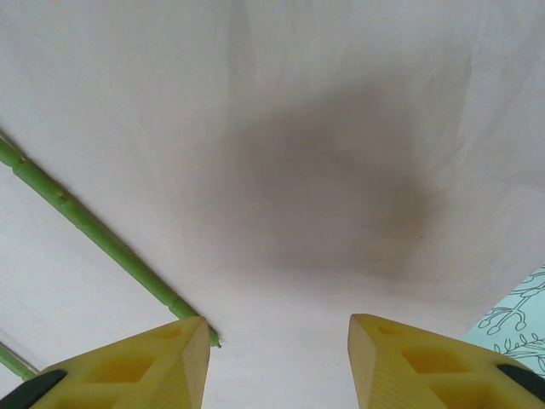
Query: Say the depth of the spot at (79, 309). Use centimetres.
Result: Around 15.3 centimetres.
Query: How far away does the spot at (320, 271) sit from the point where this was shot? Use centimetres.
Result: Roughly 12.3 centimetres.
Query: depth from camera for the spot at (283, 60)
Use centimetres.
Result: Estimated at 8.7 centimetres.
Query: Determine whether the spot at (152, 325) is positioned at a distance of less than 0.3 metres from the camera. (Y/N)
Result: Y
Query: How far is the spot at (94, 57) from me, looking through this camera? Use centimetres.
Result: It's 9.3 centimetres away.
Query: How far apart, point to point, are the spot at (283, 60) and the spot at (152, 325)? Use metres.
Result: ~0.129 metres
